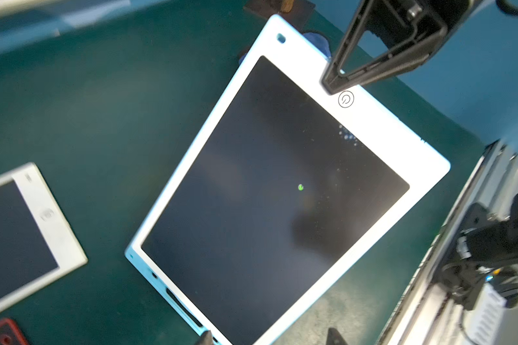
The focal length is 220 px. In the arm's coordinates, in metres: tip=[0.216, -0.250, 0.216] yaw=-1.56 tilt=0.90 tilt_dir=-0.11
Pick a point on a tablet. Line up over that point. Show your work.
Tablet: at (302, 171)
Going straight down, the gripper lands at: (248, 317)
Offset right in the picture: about 0.037 m
Offset up in the picture: about 0.111 m
Picture right, in the arm's axes = (cos(yaw), sin(yaw)) = (cos(-1.56), sin(-1.56)) = (0.011, -1.000)
Picture up, in the arm's axes = (-sin(yaw), cos(yaw)) = (1.000, 0.011)
Move = offset right * picture right + offset up * picture up = 0.037 * (0.011, -1.000) + 0.111 * (1.000, 0.011) = (0.111, -0.036) m
Target = tip + move = (0.216, -0.250) + (0.111, -0.036) = (0.327, -0.286) m
Length of the move = sqrt(0.111^2 + (-0.036)^2) = 0.117 m
Lined up before the move (within 0.02 m)? 0.117 >= 0.02, so no
